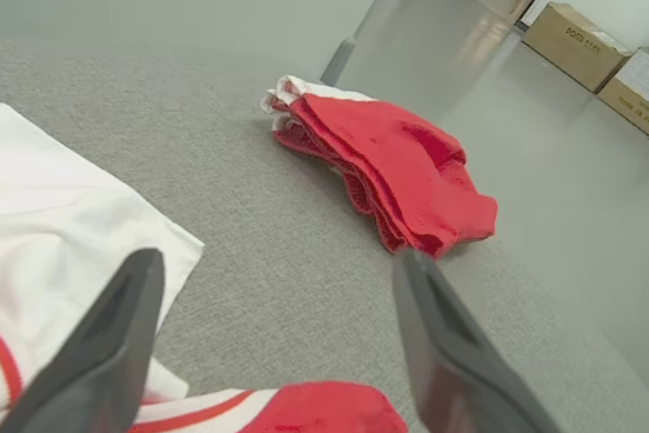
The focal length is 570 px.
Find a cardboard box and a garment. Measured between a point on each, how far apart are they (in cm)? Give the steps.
Cardboard box: at (566, 39), depth ~ 322.0 cm
Garment: at (397, 159), depth ~ 38.1 cm
Gap across the image ~ 196.0 cm
Depth gap = 322.0 - 38.1 = 283.9 cm
Distance = sqrt(gap across the image**2 + depth gap**2) = sqrt(196.0**2 + 283.9**2) = 345.0 cm
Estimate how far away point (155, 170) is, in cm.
31.4
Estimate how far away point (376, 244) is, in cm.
36.7
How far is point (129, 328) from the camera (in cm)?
8.6
